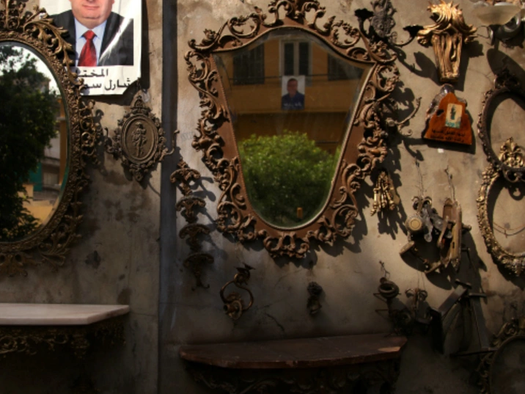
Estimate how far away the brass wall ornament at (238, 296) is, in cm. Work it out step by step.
Endpoints: (253, 268), (223, 306)
Physical size ≈ 30.6 cm
Size in the image = √((253 - 223)² + (306 - 268)²) = 48 px
Focal length ≈ 660 px
Distance from the camera = focal length × physical size / size in the image = 660 × 30.6 / 48 = 420.8 cm
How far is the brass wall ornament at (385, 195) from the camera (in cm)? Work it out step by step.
Endpoints: (383, 169), (379, 211)
Physical size ≈ 28.6 cm
Size in the image = √((383 - 379)² + (211 - 169)²) = 42 px
Distance from the camera = focal length × physical size / size in the image = 660 × 28.6 / 42 = 449.4 cm
